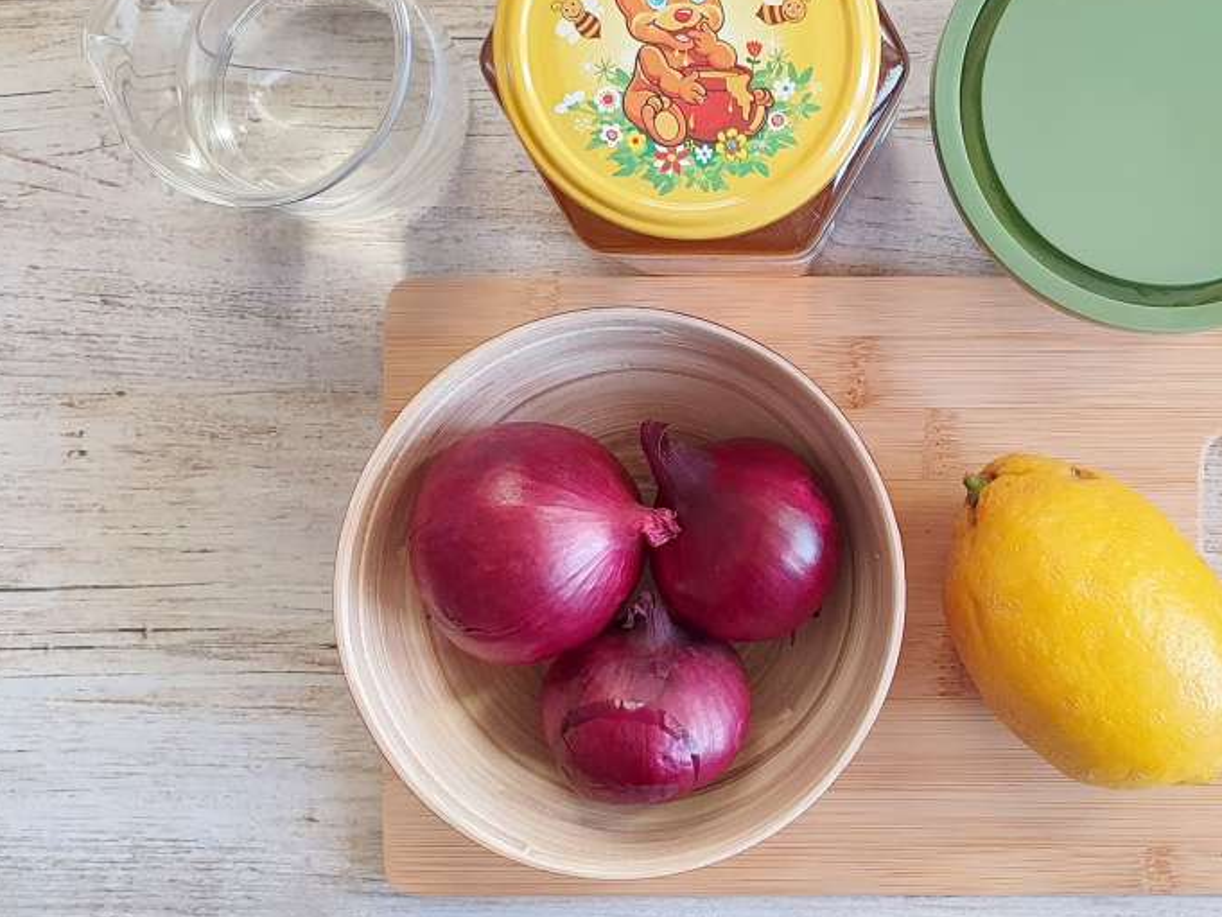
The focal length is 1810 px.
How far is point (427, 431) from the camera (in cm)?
43.4
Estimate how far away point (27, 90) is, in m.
0.513
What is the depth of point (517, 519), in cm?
41.0
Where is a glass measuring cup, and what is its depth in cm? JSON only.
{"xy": [277, 65], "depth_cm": 49.6}
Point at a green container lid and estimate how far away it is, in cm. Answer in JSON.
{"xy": [1165, 101], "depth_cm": 42.2}
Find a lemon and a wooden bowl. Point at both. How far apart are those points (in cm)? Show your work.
Lemon: pixel (1097, 628), depth ≈ 41.1 cm
Wooden bowl: pixel (496, 706), depth ≈ 45.3 cm
Gap in the image plane ≈ 14.7 cm
Depth gap = 45.3 - 41.1 = 4.2 cm
Straight-line distance = √(gap in the image plane² + depth gap²) = √(14.7² + 4.2²) = 15.3 cm
